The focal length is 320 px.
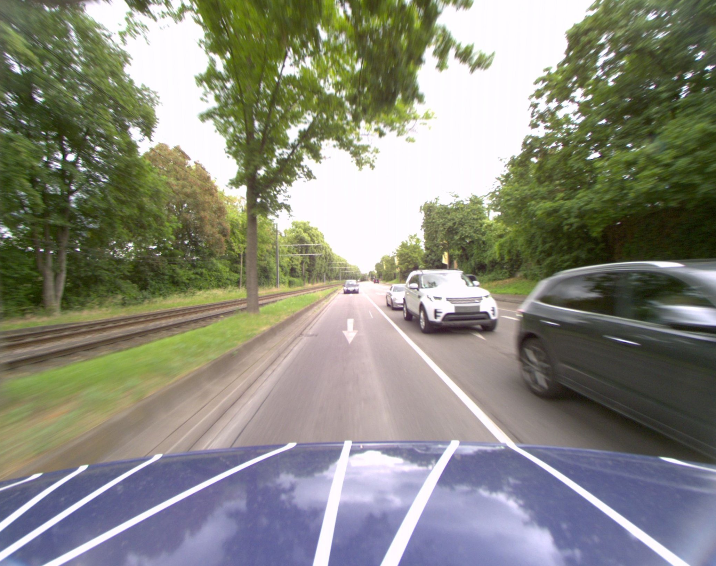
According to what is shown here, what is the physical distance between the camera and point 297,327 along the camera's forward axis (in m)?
10.6

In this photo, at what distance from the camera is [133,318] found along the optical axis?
15644mm

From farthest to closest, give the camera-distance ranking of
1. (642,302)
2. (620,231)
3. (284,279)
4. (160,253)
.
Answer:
1. (284,279)
2. (160,253)
3. (620,231)
4. (642,302)

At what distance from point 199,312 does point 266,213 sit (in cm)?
1085

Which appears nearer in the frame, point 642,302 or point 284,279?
point 642,302

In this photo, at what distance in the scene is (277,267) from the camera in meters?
57.1

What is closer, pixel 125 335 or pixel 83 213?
pixel 125 335

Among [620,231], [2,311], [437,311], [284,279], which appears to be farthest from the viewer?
[284,279]

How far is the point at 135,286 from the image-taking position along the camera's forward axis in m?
22.5

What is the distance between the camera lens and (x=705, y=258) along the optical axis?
14380 millimetres

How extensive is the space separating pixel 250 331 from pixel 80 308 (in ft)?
50.4

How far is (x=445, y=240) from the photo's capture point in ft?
136

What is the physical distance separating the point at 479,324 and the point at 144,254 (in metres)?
22.4

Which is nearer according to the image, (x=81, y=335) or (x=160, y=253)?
(x=81, y=335)

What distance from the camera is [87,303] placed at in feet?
57.0

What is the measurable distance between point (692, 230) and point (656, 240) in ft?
5.10

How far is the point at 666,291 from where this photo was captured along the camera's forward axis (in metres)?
2.64

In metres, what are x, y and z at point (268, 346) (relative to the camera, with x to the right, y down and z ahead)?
(-2.16, 1.52, 7.54)

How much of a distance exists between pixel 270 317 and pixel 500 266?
29497mm

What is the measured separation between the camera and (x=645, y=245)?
56.4 feet

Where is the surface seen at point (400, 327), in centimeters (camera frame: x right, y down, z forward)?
(145, 153, 1105)

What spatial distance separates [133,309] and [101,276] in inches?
97.6

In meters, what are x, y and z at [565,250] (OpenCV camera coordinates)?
(13.38, -2.06, 20.88)
